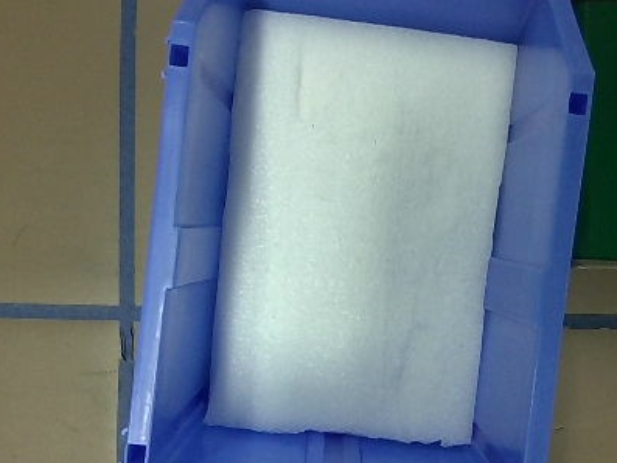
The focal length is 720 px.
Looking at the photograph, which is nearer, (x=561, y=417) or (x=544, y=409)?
(x=544, y=409)

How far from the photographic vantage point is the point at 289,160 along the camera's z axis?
17.66 inches

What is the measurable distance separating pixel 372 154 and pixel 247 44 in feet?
0.34

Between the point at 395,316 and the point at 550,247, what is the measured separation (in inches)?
5.18

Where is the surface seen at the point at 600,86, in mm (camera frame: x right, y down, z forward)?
(167, -83, 404)

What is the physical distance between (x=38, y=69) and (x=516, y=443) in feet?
1.23

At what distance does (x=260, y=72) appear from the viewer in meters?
0.45

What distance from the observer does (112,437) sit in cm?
48.4

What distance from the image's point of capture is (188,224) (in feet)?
1.22

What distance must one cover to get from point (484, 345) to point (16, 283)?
1.002ft

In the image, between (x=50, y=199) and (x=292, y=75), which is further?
(x=50, y=199)

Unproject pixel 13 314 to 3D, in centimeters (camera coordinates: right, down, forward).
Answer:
(-19.3, 5.5, 48.6)

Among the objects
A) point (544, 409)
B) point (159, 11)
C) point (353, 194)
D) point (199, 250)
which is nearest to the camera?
point (544, 409)

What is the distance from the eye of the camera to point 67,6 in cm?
48.7

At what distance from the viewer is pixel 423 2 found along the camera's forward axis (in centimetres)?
43.0

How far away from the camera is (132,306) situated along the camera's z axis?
0.48m

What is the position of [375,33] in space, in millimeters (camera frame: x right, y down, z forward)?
(42, -123, 450)

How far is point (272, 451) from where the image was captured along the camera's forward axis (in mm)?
419

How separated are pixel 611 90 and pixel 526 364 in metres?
0.17

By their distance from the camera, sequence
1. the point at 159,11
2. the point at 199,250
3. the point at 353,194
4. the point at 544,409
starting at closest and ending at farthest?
the point at 544,409 < the point at 199,250 < the point at 353,194 < the point at 159,11

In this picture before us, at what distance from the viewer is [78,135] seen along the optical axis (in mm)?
486

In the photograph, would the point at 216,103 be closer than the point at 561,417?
Yes

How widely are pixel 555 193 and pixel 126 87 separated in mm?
288
